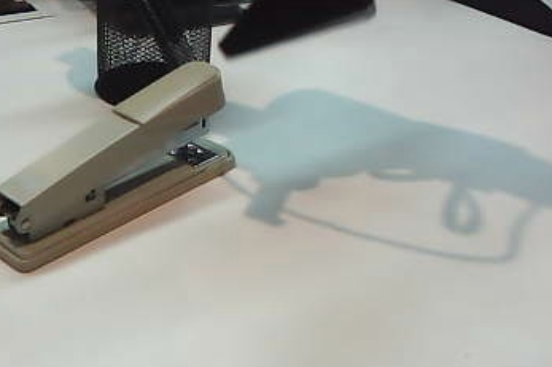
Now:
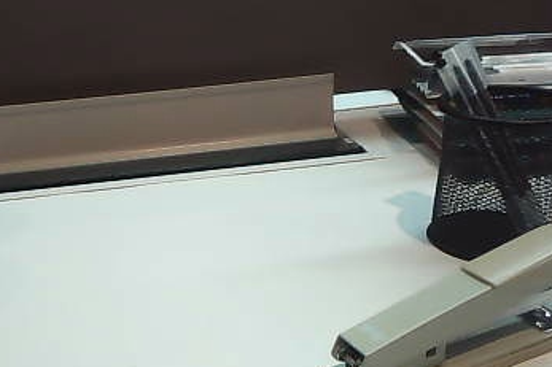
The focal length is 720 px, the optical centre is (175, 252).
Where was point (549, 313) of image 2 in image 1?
[199, 149]
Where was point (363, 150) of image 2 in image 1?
[32, 8]
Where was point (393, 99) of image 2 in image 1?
out of view
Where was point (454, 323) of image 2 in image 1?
[107, 164]
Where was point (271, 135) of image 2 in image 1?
out of view
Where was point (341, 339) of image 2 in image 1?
out of view
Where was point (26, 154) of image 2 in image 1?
out of view
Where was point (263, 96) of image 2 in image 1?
out of view
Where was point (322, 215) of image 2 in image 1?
out of view
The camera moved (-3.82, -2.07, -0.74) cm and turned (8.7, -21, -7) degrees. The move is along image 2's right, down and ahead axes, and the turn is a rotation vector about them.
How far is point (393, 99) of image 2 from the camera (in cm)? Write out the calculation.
In image 1: out of view, so can't triangulate
Depth by eye: about 81.4 cm
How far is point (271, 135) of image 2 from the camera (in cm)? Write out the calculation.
In image 1: out of view, so can't triangulate
Depth by eye: about 75.2 cm
